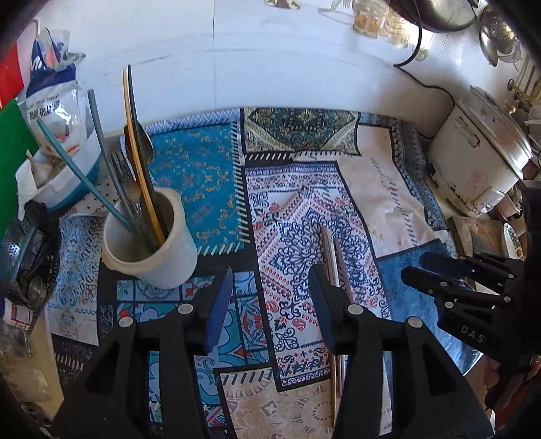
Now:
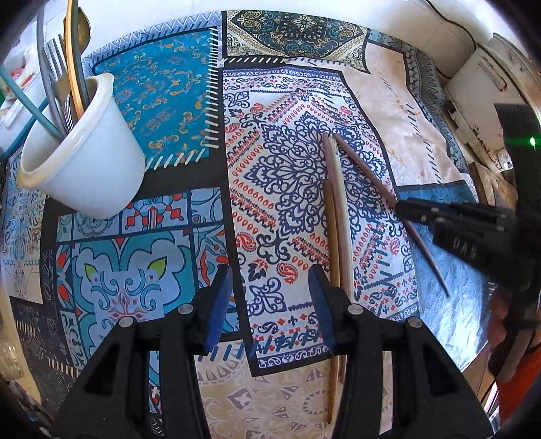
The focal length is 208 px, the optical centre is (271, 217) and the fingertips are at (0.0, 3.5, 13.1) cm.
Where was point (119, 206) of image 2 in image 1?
[180, 281]
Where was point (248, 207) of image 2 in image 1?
[272, 284]
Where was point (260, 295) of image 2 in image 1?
[282, 339]
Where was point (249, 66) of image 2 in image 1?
[265, 164]
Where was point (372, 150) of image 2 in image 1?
[358, 234]
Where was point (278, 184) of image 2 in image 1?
[291, 268]
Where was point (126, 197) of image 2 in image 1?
[186, 275]
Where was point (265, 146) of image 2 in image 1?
[281, 240]
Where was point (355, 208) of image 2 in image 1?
[344, 279]
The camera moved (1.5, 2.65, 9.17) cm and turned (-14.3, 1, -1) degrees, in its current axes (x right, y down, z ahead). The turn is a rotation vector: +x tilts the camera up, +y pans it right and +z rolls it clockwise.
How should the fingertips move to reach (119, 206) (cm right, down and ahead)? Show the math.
In image 1: (180, 281)
Lens distortion: too large to triangulate
Depth by eye ≈ 13.9 cm
Right of the camera ≈ -12.5 cm
Down from the camera ≈ -0.9 cm
From the fingertips = (right, down, depth) − fingertips = (-12.5, -0.9, 13.9) − (0.0, 3.5, 13.1) = (-12.5, -4.4, 0.8) cm
Is that point where the fingertips would close? no
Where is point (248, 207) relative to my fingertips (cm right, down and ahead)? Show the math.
In image 1: (272, 284)
Lens distortion: too large to triangulate
Depth by eye ≈ 16.3 cm
Right of the camera = (x − centre x) × depth ÷ focal length = (248 − 271) × 16.3 ÷ 208 = -1.8 cm
Down from the camera = (y − centre y) × depth ÷ focal length = (207 − 217) × 16.3 ÷ 208 = -0.8 cm
From the fingertips = (right, down, depth) − fingertips = (-1.8, -0.8, 16.3) − (0.0, 3.5, 13.1) = (-1.8, -4.3, 3.2) cm
Is that point where the fingertips would close? no
